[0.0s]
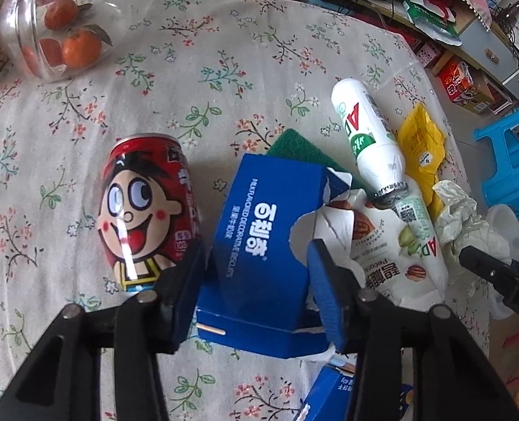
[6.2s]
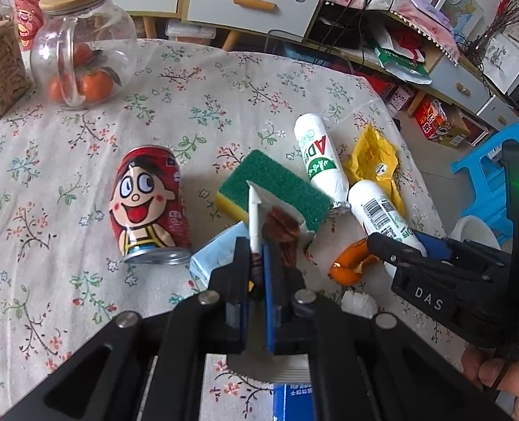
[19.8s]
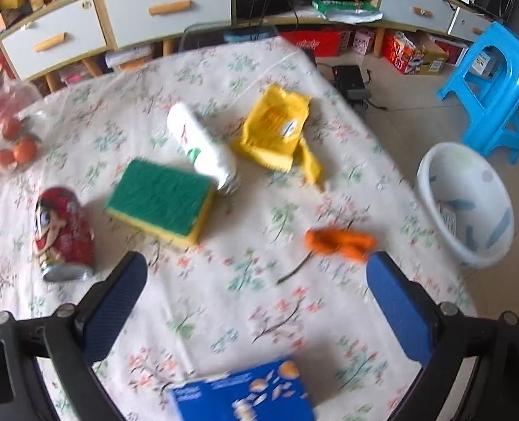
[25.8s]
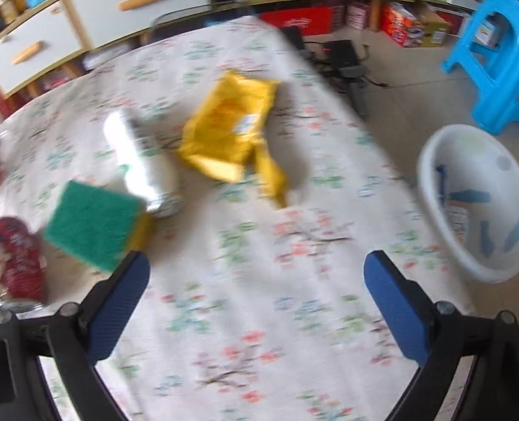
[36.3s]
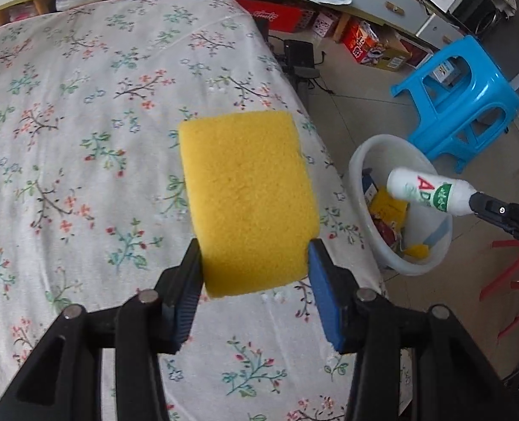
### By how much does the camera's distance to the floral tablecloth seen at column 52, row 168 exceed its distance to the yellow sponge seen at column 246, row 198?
0.055 m.

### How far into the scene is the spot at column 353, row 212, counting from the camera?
0.247 m, roughly.

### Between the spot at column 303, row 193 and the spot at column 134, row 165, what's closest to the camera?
Closer: the spot at column 303, row 193

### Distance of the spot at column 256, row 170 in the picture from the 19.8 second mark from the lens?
Somewhere near 0.265 m.

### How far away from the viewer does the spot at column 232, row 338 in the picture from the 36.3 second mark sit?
0.173 m, roughly.

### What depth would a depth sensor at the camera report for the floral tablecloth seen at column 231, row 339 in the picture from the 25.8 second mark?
It's about 0.165 m away.

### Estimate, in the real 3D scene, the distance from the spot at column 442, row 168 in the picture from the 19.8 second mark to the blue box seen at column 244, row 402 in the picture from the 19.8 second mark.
Looks like 0.418 m.

